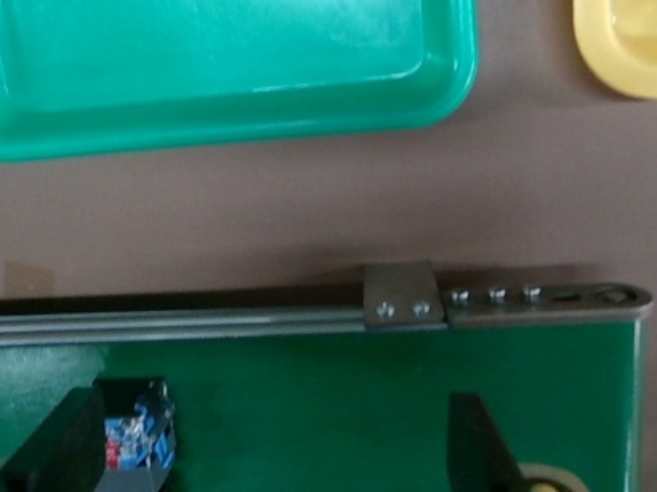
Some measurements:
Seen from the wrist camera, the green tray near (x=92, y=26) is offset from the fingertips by 10.1cm to the left.
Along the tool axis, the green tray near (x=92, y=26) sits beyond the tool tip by 15.6cm.
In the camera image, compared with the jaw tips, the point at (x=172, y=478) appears lower.
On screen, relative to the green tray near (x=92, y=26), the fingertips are lower.
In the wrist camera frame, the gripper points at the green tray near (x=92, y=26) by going up.
